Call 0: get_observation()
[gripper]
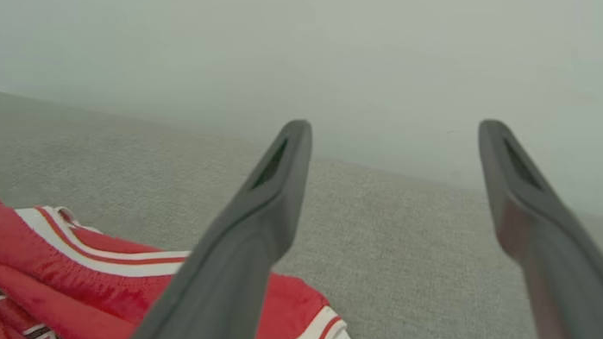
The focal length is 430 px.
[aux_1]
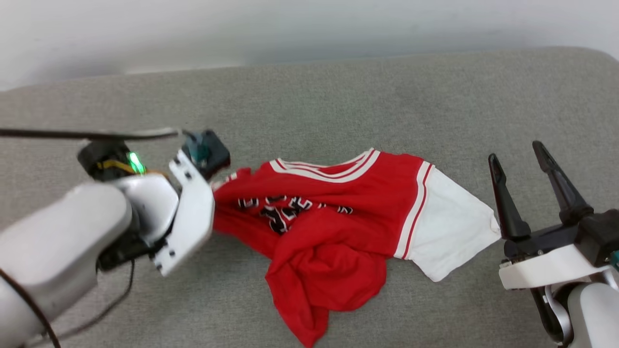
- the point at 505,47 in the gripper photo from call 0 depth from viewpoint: 0.49 m
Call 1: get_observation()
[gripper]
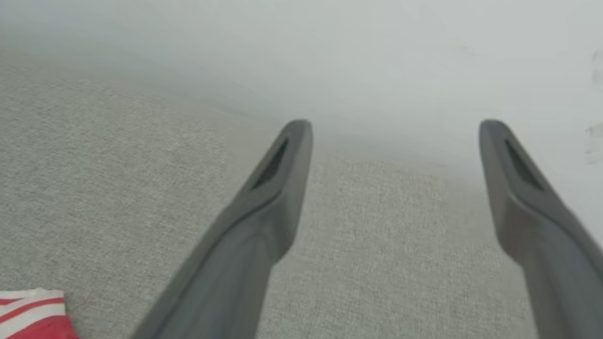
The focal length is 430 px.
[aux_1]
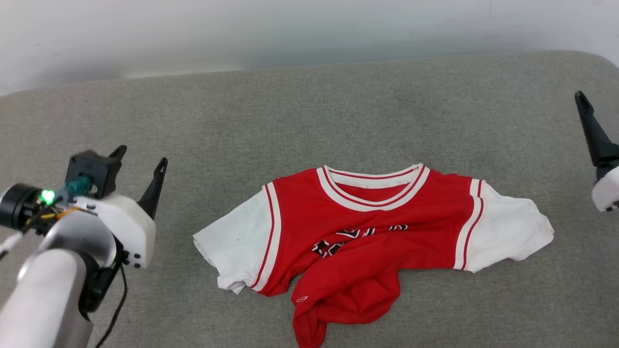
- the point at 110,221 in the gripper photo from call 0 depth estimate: 0.36 m
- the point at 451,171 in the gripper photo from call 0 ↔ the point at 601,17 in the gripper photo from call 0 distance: 0.29 m
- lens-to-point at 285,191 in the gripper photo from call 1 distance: 0.09 m
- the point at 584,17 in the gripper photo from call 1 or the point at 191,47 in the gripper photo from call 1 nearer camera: The point at 584,17 in the gripper photo from call 1
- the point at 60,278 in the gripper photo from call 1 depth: 0.29 m
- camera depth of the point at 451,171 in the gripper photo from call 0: 0.61 m
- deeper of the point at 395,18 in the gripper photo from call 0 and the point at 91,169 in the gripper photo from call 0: The point at 395,18 in the gripper photo from call 0
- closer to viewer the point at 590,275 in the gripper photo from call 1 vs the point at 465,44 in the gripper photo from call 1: The point at 590,275 in the gripper photo from call 1
